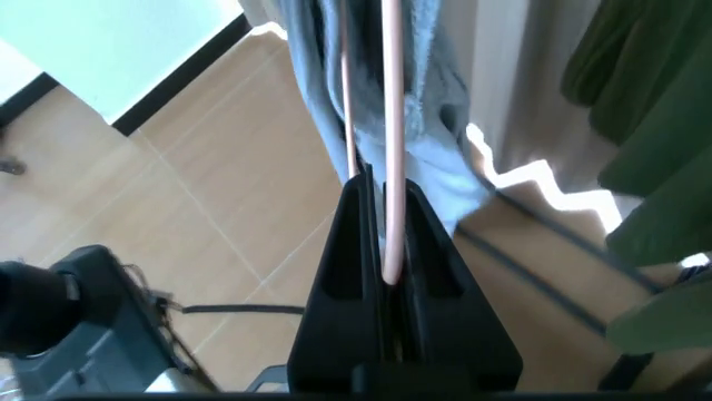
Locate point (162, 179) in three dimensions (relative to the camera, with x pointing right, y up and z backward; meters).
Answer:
(-0.803, 0.091, -1.506)

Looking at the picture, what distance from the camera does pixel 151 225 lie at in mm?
1416

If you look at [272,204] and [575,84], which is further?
[272,204]

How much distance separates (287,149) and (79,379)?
107.2 cm

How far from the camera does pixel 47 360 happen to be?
0.374 metres

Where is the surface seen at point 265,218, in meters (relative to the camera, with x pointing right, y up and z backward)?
(-0.312, -0.061, -1.266)

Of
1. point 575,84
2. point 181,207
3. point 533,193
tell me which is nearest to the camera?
point 575,84

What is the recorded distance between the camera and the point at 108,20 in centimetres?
149.9

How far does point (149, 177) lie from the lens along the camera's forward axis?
1535 millimetres

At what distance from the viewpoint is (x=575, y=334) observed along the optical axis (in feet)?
2.738

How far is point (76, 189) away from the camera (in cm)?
164.2

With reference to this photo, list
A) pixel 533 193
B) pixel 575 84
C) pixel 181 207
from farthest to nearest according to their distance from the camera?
pixel 181 207 > pixel 533 193 > pixel 575 84

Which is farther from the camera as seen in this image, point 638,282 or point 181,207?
point 181,207

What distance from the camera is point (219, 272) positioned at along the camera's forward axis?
1.230m

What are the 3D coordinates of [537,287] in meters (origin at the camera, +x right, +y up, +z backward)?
(0.458, -0.216, -0.900)

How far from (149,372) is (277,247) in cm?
85.3

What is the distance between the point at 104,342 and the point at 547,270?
3.034 ft

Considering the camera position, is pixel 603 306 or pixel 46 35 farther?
pixel 46 35

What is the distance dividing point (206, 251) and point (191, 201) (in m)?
0.242

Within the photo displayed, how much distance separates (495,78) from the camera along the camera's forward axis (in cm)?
82.9

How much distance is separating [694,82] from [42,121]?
8.559 ft

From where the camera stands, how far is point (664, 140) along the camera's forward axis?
339 mm

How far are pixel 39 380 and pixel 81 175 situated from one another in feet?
5.397
